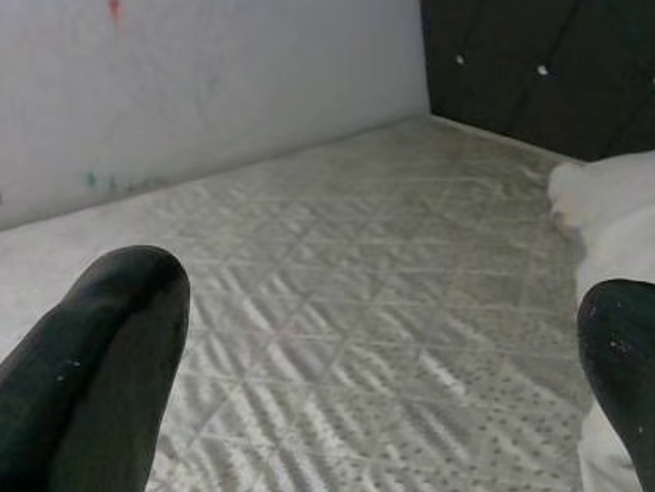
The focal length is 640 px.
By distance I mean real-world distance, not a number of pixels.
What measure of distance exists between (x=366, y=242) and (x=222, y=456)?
0.479 m

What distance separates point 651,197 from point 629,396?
709 mm

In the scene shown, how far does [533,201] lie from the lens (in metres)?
1.087

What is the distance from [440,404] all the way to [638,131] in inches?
26.84

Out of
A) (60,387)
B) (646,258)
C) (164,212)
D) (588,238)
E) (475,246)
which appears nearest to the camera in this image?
(60,387)

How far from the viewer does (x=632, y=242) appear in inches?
25.61

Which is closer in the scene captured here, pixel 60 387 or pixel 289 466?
pixel 60 387

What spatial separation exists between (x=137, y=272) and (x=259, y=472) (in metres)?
0.569

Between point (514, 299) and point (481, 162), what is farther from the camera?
point (481, 162)

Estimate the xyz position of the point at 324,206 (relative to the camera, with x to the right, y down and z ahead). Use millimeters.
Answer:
(-6, -73, 1198)

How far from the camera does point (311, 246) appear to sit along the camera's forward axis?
1.051m

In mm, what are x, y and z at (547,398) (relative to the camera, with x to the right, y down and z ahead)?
(227, 158, 648)

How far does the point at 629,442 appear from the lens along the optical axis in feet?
0.300

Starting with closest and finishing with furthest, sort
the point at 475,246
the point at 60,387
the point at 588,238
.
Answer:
1. the point at 60,387
2. the point at 588,238
3. the point at 475,246

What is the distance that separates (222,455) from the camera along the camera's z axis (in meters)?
0.645

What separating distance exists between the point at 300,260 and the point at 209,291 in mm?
150

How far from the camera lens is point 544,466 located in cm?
56.8

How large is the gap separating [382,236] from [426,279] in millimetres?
163

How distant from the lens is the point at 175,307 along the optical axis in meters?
0.099

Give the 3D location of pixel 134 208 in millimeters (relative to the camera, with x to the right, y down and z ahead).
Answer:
(-400, -77, 1330)

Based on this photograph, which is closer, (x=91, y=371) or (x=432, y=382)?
(x=91, y=371)

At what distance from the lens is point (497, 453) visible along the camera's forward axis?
59.2cm

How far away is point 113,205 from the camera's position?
1367 millimetres
